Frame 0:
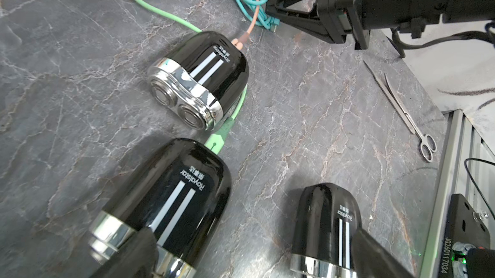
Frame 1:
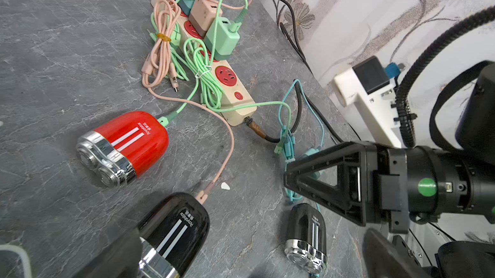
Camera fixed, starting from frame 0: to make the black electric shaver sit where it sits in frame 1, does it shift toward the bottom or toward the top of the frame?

toward the bottom

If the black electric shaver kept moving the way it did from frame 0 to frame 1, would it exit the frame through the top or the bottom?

the bottom

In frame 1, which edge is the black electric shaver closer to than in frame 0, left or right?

right

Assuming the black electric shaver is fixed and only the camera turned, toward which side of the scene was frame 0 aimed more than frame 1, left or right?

right

